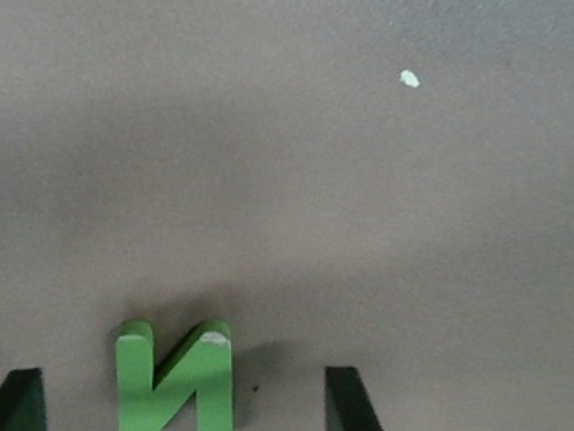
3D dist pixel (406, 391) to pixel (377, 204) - 5.2 cm
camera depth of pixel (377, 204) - 17.5 cm
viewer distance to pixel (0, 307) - 17.6 cm
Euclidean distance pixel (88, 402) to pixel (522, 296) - 11.8 cm
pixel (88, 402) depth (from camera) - 18.4 cm
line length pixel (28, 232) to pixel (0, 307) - 2.2 cm
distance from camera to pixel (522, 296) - 18.4 cm
